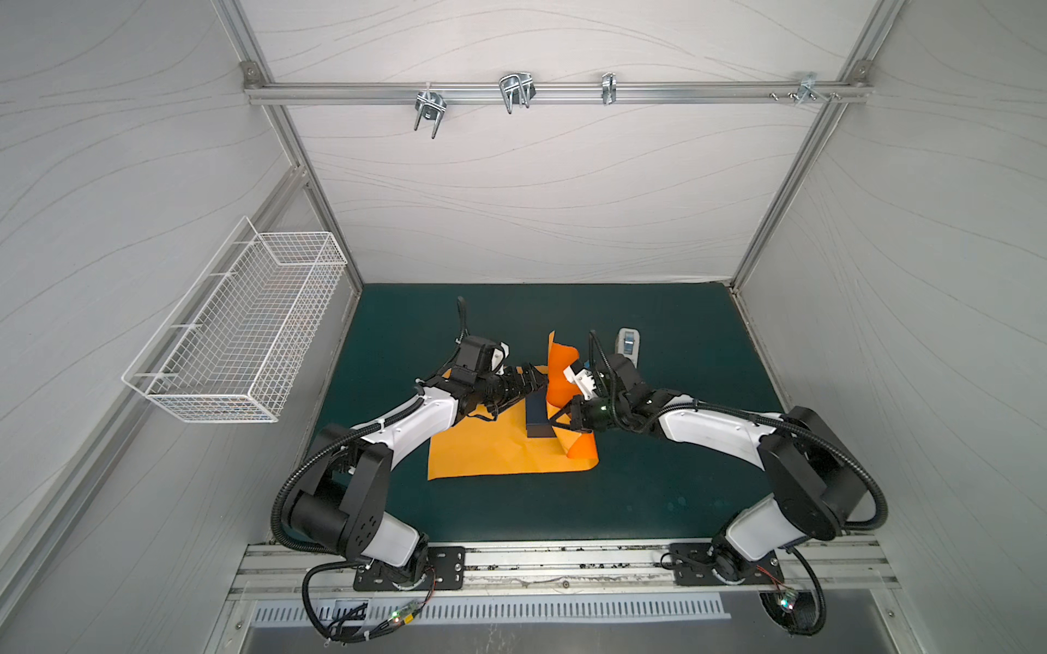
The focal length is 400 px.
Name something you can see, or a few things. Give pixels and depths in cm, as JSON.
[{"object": "white wire basket", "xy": [230, 350], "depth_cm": 69.3}, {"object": "white vent strip", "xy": [374, 613], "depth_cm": 70.8}, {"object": "aluminium cross rail", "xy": [257, 92], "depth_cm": 79.1}]
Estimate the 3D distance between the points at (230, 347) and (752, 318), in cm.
131.4
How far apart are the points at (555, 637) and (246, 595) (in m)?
0.565
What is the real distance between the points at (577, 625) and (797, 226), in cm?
102.3
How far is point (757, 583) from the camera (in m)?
0.734
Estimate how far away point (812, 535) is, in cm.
47.4
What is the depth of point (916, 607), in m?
0.716
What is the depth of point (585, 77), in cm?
83.0
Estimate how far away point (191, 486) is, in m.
0.648
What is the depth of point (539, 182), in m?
1.007
